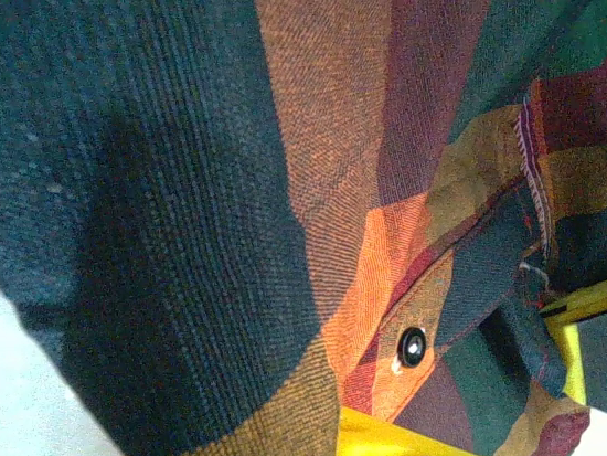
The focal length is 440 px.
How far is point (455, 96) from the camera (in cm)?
13.6
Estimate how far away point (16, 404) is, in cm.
13.7
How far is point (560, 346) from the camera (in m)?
0.183
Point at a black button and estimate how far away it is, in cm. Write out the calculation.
Pixel: (412, 346)
Edge pixels: (407, 366), (416, 328)
Span in the image = √((416 - 407)² + (366 - 328)²) = 39 px
Real span ≈ 1.3 cm
Depth = focal length × real span / span in the image = 440 × 1.3 / 39 = 14.7 cm
